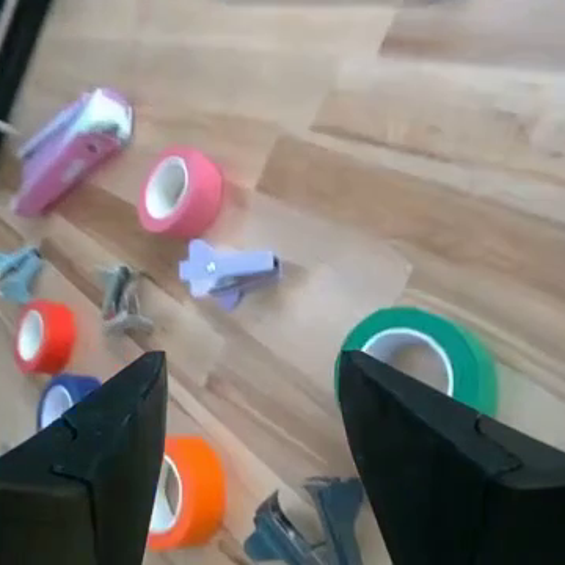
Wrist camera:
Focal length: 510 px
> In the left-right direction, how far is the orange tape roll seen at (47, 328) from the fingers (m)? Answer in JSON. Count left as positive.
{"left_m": 0.147}
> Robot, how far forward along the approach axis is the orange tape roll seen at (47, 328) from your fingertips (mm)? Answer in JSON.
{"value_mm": 285}
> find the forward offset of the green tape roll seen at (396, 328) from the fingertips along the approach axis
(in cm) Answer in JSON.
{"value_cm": 9.8}
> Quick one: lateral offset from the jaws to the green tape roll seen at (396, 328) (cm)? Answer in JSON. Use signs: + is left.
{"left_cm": -6.7}
